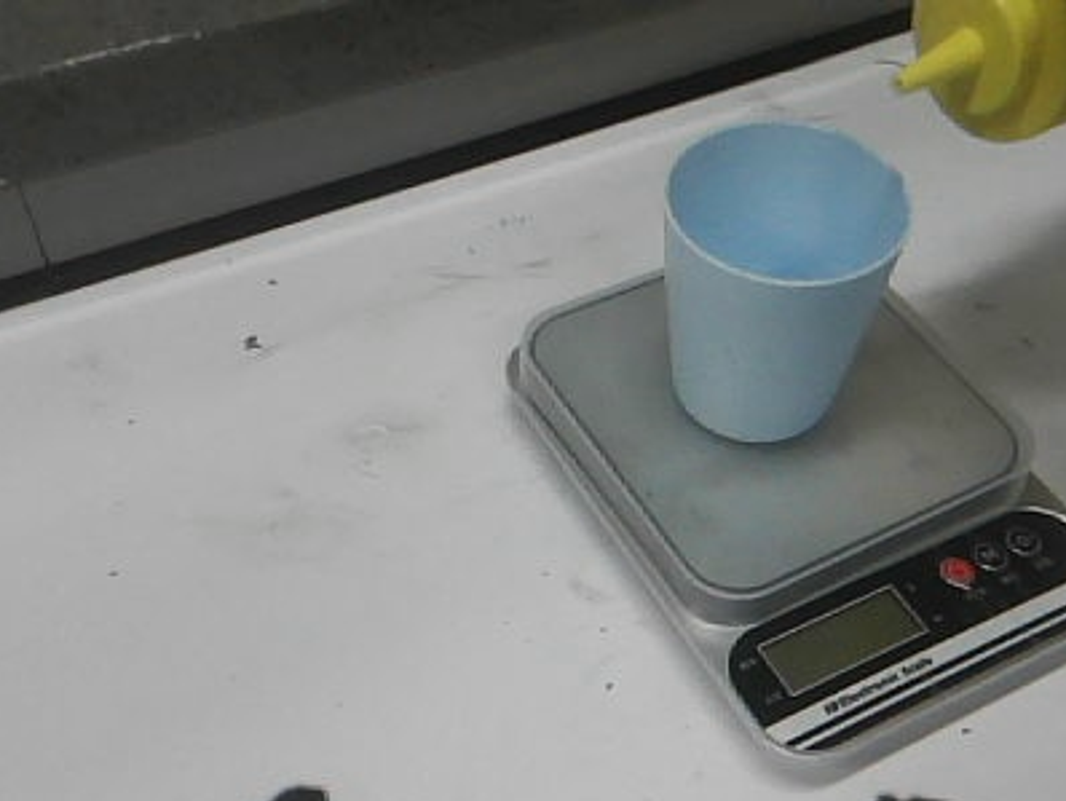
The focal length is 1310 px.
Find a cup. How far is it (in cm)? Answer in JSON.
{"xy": [786, 221], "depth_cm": 43.5}
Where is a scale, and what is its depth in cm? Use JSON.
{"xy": [869, 574], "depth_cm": 43.6}
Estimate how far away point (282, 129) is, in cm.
53.2
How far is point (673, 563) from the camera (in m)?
0.421
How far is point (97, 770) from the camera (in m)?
0.406
